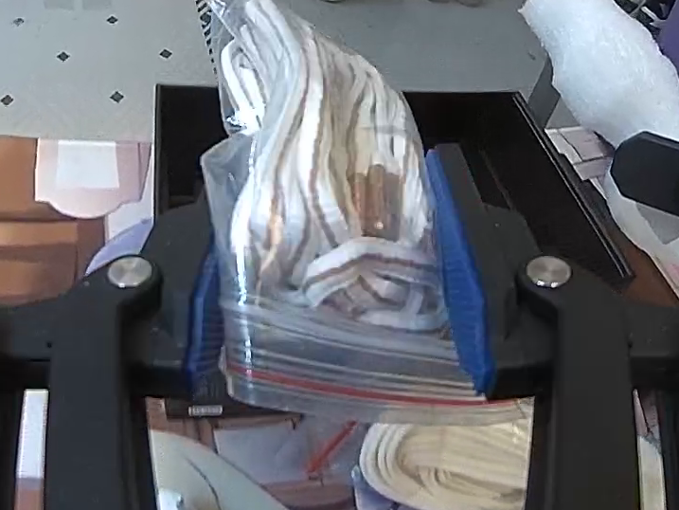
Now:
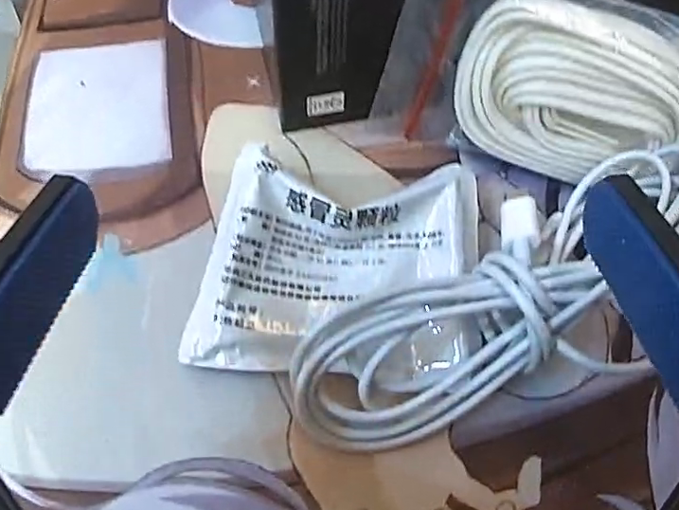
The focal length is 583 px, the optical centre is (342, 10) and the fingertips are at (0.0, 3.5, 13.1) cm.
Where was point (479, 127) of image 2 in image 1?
[378, 476]
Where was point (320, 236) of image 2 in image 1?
out of view
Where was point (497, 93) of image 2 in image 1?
[399, 456]
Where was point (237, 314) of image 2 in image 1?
out of view
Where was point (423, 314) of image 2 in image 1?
out of view
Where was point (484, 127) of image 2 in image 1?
[382, 477]
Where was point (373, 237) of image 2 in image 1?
out of view
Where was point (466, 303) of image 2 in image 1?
out of view
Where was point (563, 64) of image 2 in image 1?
[464, 443]
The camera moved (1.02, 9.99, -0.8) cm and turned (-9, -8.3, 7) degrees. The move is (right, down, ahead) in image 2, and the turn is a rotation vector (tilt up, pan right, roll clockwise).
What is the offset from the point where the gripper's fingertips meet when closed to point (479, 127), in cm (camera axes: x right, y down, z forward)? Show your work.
Same point in image 1: (378, 476)
Lens distortion: too large to triangulate
Depth by eye ≈ 17.2 cm
Right of the camera ≈ 4.2 cm
Down from the camera ≈ 3.6 cm
Offset = (right, down, depth) - fingertips = (4.2, 3.6, 17.2) - (0.0, 3.5, 13.1) = (4.2, 0.1, 4.1) cm
Is that point where the fingertips would close? no
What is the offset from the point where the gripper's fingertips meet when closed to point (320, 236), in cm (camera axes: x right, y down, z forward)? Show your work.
Same point in image 1: out of view, so can't triangulate
Depth by eye ≈ 15.7 cm
Right of the camera ≈ -0.6 cm
Down from the camera ≈ 6.4 cm
Offset = (right, down, depth) - fingertips = (-0.6, 6.4, 15.7) - (0.0, 3.5, 13.1) = (-0.6, 2.9, 2.6) cm
Is that point where the fingertips would close? no
